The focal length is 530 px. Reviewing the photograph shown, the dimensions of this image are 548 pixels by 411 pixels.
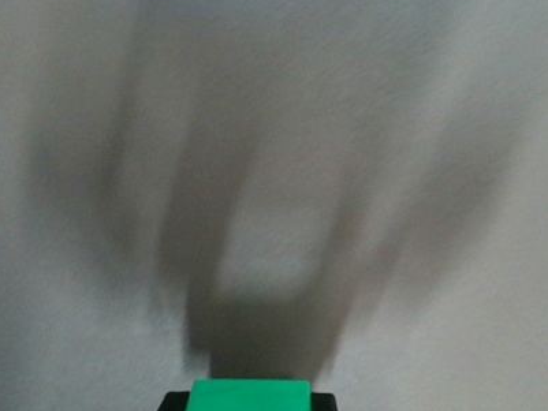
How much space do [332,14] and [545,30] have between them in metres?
0.060

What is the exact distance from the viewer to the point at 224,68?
15.8 centimetres

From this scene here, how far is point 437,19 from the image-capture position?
0.152 m

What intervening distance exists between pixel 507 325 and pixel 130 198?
12.8 centimetres

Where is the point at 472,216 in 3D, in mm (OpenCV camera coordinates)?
(61, 4, 163)

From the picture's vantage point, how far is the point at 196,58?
15.8 centimetres

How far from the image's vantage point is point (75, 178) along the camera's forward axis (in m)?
0.168

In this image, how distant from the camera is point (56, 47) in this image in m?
0.160

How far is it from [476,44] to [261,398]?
0.380 feet

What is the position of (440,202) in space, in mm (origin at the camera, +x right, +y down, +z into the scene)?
(51, -1, 162)

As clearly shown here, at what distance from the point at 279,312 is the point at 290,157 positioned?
5.1 cm

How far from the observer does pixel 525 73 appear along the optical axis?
153 mm

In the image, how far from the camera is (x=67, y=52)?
16.0 cm

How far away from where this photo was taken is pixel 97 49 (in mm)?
160

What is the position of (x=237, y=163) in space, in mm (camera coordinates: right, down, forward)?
(-11, -13, 164)

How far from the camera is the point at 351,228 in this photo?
166 mm
